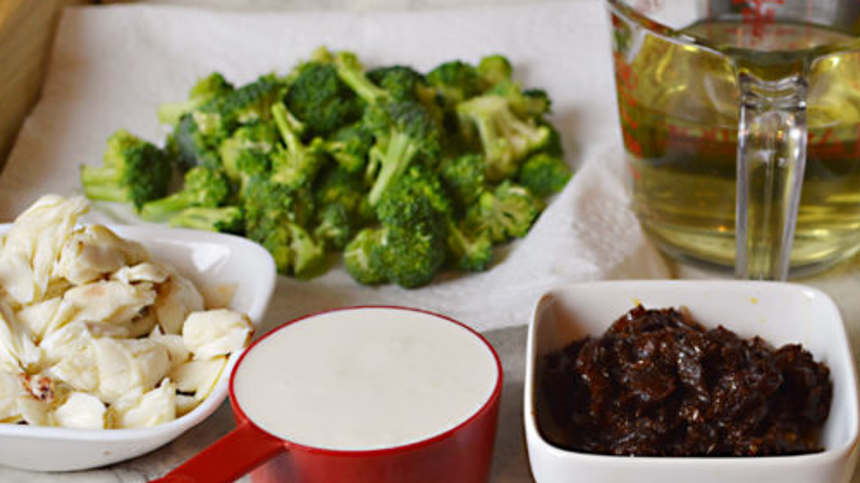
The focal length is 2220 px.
Work out how far the spot at pixel [325, 354] is from the camera's viewpoint.

The spot at pixel [325, 354] sits about 82.3 centimetres away.

Determine whether the pile of broccoli at [350, 165] is located at a distance greater than 200 centimetres from the camera. (yes/no)

no

How far off is the white paper towel at [272, 42] from the pile of broccoli at [350, 165]?

Roughly 14.9 centimetres.

